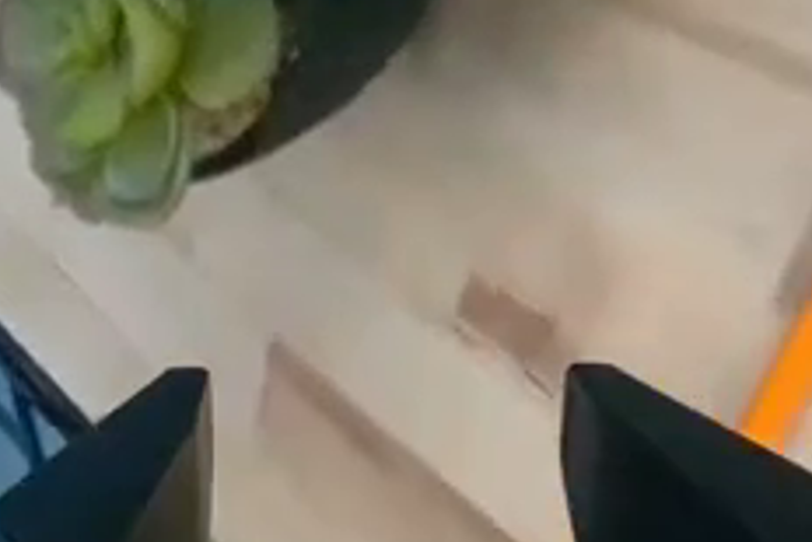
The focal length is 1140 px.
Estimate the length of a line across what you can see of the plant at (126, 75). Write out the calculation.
Actual size ≈ 5.1 cm
Edge pixels: (1, 4), (232, 136)
Size in pixels = √((232 − 1)² + (136 − 4)²) = 266 px
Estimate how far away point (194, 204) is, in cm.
32.9
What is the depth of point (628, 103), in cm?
21.6
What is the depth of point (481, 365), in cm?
26.1
